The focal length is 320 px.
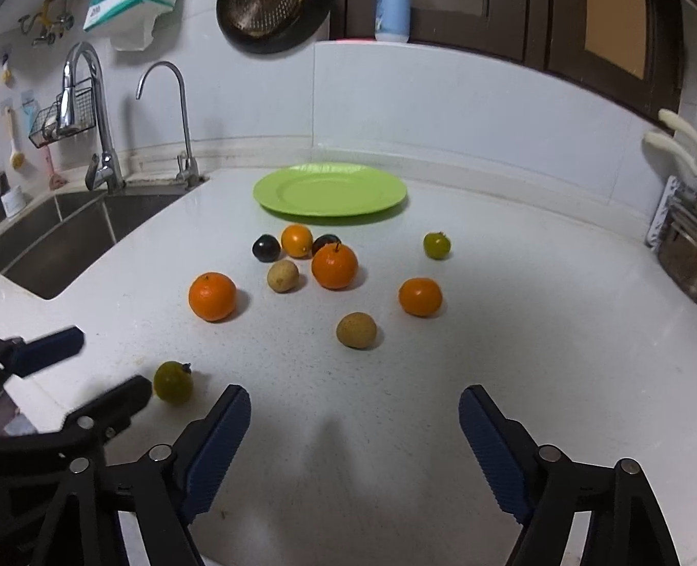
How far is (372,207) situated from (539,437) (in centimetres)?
31.1

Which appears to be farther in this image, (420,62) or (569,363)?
(420,62)

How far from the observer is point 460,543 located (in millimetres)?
113

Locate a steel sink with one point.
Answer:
(58, 239)

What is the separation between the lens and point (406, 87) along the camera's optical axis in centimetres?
45.2

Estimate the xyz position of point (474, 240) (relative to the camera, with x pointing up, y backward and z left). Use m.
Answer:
(0.053, -0.363, -0.153)

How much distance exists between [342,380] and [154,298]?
0.196 metres

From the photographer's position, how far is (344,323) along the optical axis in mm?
217

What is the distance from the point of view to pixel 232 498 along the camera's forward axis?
13.2 cm

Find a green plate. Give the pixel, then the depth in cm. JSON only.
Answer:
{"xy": [329, 189], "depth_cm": 46.2}

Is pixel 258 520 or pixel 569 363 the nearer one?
pixel 258 520

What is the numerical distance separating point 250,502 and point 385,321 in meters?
0.164

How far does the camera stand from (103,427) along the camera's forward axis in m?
0.090

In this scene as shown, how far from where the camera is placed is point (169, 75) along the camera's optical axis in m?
0.503

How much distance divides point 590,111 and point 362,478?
62.4 centimetres

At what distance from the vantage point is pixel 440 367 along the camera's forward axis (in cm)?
21.1

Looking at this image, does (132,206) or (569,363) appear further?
(132,206)

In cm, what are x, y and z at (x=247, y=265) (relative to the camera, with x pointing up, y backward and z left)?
(1.8, -30.3, 10.0)

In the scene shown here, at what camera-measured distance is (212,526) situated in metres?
0.116
